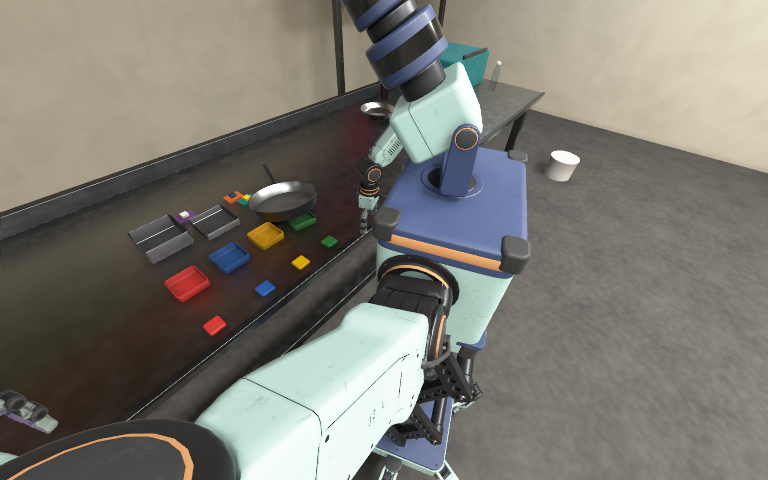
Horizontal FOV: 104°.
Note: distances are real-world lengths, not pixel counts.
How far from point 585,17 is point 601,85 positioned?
2.860 ft

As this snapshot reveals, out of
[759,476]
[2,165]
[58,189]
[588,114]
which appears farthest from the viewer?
[588,114]

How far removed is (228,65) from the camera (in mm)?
3275

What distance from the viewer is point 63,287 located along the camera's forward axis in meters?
0.966

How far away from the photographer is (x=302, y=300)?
2.024m

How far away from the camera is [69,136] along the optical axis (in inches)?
100.61

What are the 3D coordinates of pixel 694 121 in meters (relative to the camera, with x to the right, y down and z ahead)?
(3.849, -1.469, 3.707)

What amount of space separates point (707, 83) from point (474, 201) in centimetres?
505.0

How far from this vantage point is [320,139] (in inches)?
70.13

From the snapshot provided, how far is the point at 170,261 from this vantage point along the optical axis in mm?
1061

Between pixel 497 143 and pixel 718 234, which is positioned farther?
pixel 497 143

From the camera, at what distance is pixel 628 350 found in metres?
1.854

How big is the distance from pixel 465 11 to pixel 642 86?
106.05 inches

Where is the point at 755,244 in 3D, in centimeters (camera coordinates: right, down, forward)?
(325.4, 3.9, 262.0)

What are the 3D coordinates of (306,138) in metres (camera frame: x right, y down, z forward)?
(-0.462, -0.605, 1.784)

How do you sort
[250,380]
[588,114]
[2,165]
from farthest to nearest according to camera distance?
1. [588,114]
2. [2,165]
3. [250,380]

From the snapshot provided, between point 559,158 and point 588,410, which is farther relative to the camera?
point 559,158

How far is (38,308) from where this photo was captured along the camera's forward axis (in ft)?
2.980

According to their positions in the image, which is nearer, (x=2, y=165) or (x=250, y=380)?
(x=250, y=380)

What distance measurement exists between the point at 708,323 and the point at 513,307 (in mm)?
1306

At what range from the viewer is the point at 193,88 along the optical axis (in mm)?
3113

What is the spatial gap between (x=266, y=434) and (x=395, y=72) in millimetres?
363

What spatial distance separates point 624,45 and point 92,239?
17.829 ft
